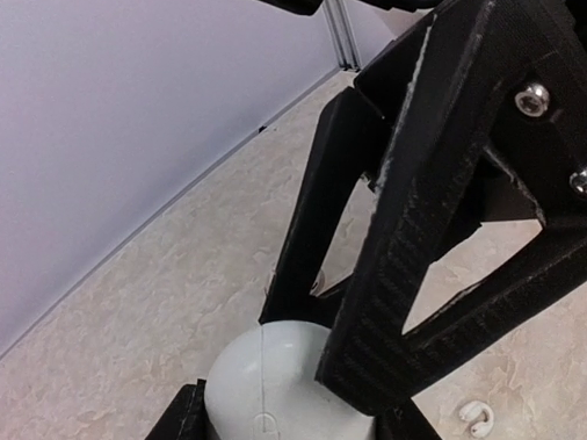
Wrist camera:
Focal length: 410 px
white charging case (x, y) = (273, 402)
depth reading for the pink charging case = not found
